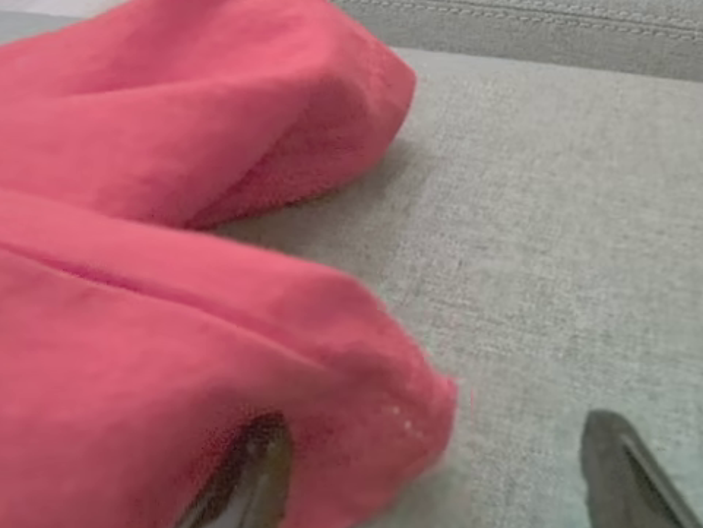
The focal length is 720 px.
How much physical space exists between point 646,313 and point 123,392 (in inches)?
4.02

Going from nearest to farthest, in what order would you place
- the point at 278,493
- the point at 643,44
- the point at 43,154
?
1. the point at 278,493
2. the point at 43,154
3. the point at 643,44

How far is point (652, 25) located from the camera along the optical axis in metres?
0.378

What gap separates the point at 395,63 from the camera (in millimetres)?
186

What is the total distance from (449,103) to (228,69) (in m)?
0.083

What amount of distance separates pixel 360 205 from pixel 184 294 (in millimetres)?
81

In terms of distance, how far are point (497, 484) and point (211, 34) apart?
0.118m

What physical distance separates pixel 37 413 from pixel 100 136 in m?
0.065

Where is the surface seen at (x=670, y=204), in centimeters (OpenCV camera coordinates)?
(7.9, -1.5, 17.6)

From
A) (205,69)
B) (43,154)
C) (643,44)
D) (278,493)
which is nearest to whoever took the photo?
(278,493)

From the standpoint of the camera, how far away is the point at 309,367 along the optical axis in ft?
0.323

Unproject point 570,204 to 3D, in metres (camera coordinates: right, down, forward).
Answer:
(0.054, -0.015, 0.177)

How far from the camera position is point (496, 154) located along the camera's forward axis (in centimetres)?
19.8

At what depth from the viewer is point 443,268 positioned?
0.515 feet

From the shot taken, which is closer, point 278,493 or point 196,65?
point 278,493

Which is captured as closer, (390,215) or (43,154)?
(43,154)

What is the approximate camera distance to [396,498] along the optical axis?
11.2 centimetres

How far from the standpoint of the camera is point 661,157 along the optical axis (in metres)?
0.198

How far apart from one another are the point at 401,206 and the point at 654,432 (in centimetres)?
8.3

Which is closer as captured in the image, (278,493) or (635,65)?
(278,493)

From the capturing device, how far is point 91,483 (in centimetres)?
9.0

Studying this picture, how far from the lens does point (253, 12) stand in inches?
6.82

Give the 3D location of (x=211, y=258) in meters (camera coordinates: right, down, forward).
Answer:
(-0.020, -0.001, 0.106)
